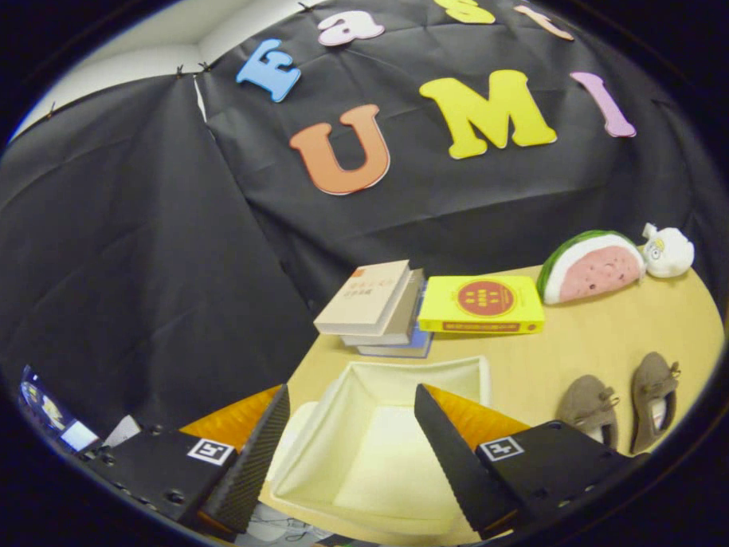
How far does the camera sit from the yellow book at (483, 304)?
Answer: 51.7 cm
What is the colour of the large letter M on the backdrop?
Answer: The large letter M is yellow.
Distance of the cream-white storage box at (398, 374) from the lens?
Answer: 31.9 cm
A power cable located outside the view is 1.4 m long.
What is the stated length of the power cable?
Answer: 1.4 m
How much distance separates the camera from the surface at (496, 235)?
Answer: 74.8 cm
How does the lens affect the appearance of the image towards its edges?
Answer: The image shows wide-angle fisheye distortion, with dark, rounded corners.
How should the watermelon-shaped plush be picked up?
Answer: Grasp it gently around its body.
